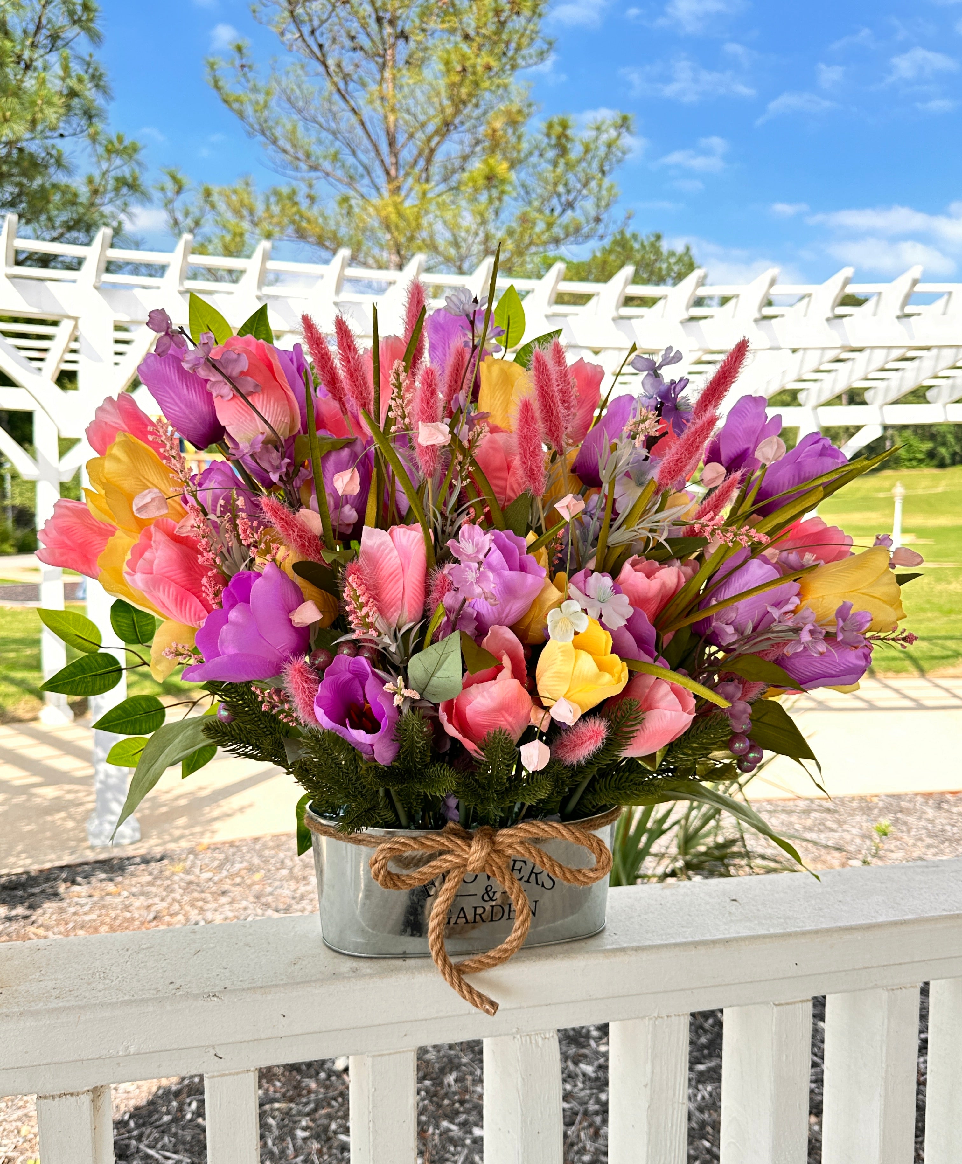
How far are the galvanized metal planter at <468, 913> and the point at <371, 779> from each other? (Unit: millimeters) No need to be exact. Approx. 161 mm.
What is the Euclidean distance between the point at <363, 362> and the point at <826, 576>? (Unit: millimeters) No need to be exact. Approx. 353 mm.
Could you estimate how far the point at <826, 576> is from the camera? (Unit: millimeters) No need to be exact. Approx. 915 mm.
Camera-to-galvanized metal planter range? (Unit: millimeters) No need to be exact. Approx. 952 mm.
